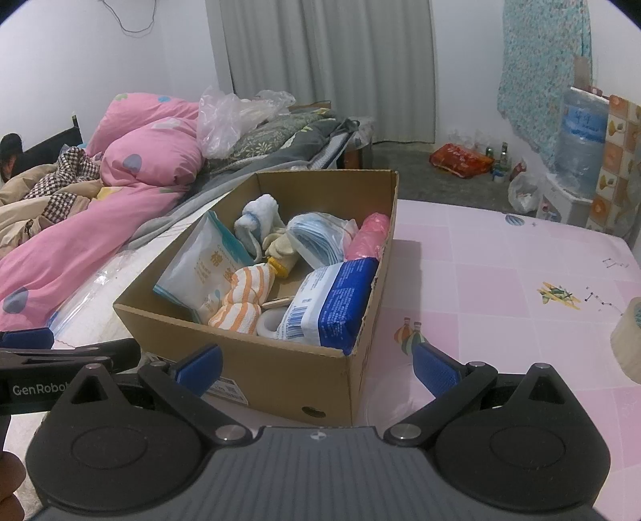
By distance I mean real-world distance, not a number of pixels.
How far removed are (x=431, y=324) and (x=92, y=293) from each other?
40.3 cm

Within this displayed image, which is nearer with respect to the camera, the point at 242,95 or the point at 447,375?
the point at 447,375

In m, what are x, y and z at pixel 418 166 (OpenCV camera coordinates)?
(0.716, -0.791, 1.990)

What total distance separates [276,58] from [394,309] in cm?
295.0

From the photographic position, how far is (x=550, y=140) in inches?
45.26

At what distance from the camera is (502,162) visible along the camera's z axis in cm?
176.5

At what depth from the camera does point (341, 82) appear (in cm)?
233.4

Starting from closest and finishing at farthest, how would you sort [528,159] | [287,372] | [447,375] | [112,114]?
[447,375] < [287,372] < [112,114] < [528,159]

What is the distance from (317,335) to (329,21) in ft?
9.50

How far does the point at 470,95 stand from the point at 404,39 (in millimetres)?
754

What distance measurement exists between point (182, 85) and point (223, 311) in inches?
119.64

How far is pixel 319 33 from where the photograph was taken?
205.8 centimetres

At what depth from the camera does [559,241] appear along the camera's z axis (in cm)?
39.0

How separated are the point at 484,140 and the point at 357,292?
94.09 inches

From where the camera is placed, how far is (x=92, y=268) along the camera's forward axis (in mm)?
342

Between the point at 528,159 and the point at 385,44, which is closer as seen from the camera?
the point at 528,159

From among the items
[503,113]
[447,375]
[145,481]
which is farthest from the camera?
[503,113]

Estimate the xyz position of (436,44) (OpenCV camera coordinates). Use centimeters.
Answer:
(94.8, -186.1, 173.9)

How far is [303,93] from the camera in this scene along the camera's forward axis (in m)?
2.49

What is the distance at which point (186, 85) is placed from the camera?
7.540 feet

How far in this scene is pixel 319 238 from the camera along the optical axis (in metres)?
0.35

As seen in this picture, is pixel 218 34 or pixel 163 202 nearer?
pixel 163 202

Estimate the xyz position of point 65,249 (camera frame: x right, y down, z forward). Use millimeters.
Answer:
(-357, -36, 310)
